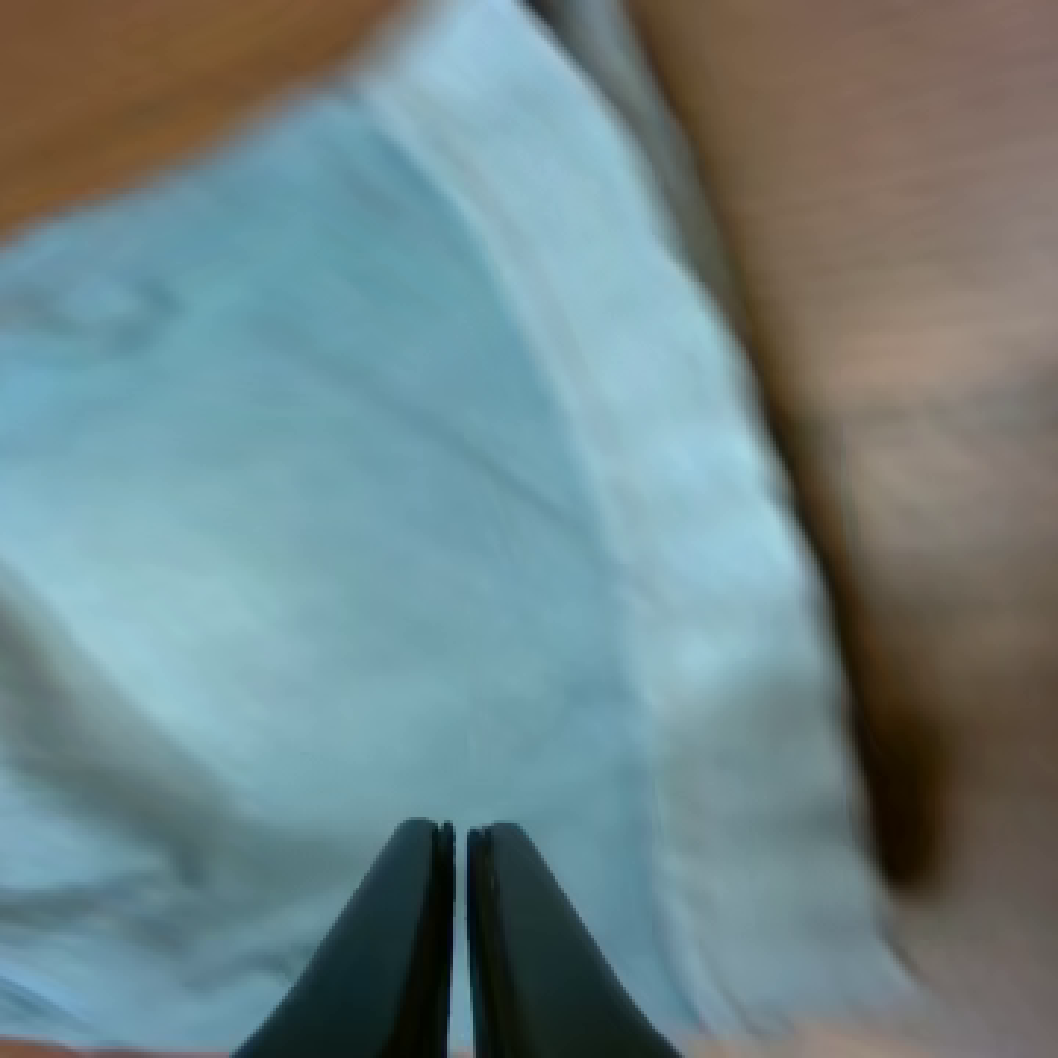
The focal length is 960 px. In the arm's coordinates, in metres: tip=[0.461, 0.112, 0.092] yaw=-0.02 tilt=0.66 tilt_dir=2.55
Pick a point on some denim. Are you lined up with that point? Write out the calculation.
Denim: at (251, 542)
Spot straight below the gripper: (726, 689)
Error right in the image ≈ -0.120 m
Error up in the image ≈ 0.019 m
Image right, in the arm's axes = (cos(yaw), sin(yaw)) = (cos(-0.02), sin(-0.02)) = (1.000, -0.020)
Image up, in the arm's axes = (-sin(yaw), cos(yaw)) = (0.020, 1.000)
Move = error right × image right + error up × image up = -0.120 × (1.000, -0.020) + 0.019 × (0.020, 1.000) = (-0.120, 0.021) m
Target = tip + move = (0.461, 0.112) + (-0.120, 0.021) = (0.341, 0.133) m
Length of the move = √((-0.120)² + 0.021²) = 0.122 m
Lined up (within 0.02 m)? 0.122 ≥ 0.02, so no
